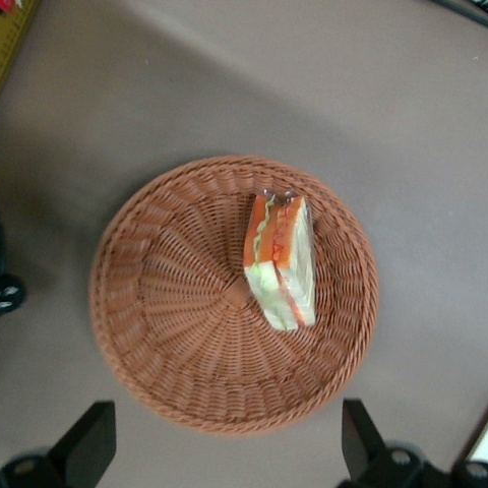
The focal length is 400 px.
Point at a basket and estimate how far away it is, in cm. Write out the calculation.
Location: (185, 336)
Endpoints: (89, 294), (377, 294)
Apparent size = 377 − 89 = 288 px
True size ≈ 29.3 cm
Depth = focal length × true size / apparent size = 400 × 29.3 / 288 = 40.7 cm
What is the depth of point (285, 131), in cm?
44.0
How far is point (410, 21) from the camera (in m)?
0.439
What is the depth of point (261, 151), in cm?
44.0
